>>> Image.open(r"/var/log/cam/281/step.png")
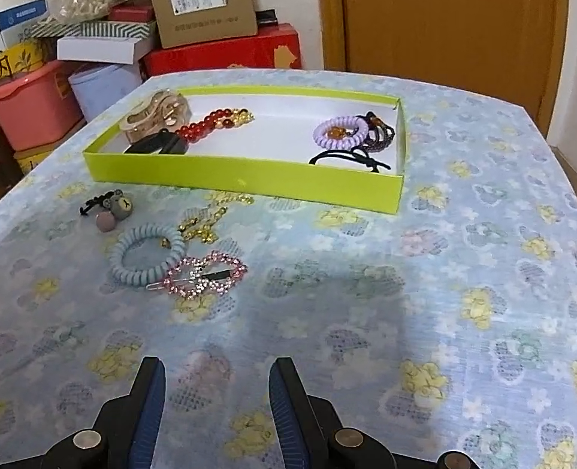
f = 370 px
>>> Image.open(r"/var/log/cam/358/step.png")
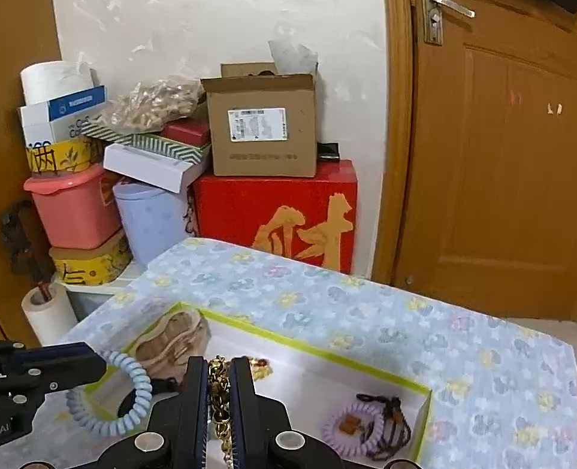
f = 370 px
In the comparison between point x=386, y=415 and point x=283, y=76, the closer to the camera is point x=386, y=415.
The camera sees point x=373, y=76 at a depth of 87.8 centimetres.
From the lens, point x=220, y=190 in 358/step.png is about 87.4 centimetres away.
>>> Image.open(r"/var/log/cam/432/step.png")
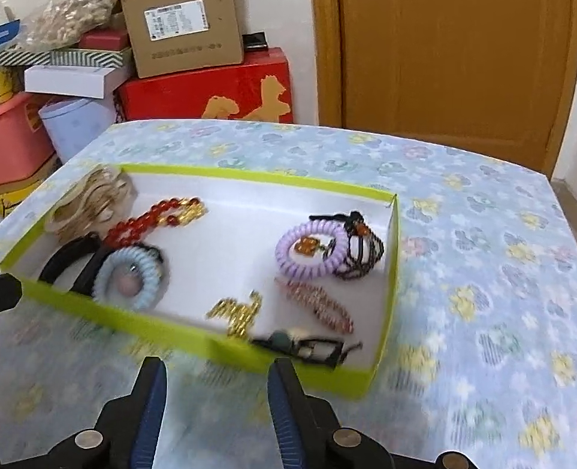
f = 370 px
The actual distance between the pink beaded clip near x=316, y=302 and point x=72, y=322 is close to 16.9 centimetres.
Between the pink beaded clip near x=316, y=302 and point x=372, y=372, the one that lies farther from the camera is the pink beaded clip near x=316, y=302.
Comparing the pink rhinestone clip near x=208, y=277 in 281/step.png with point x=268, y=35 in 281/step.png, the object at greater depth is point x=268, y=35 in 281/step.png.
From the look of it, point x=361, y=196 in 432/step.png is 27.9 centimetres from the camera.
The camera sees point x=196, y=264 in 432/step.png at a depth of 26.1 centimetres.
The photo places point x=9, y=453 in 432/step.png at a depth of 14.2 centimetres.
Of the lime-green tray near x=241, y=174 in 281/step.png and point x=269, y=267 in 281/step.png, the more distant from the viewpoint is the lime-green tray near x=241, y=174 in 281/step.png.
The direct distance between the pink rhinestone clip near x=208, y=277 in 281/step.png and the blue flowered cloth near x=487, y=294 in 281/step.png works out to 17.7 centimetres.
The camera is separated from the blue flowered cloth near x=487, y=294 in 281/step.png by 20.6 centimetres.
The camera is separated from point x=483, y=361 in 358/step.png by 35.0 centimetres.
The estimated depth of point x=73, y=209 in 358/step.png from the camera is 80.0 centimetres.
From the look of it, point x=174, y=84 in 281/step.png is 51.5 centimetres from the camera.
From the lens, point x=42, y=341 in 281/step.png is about 18.5 centimetres away.
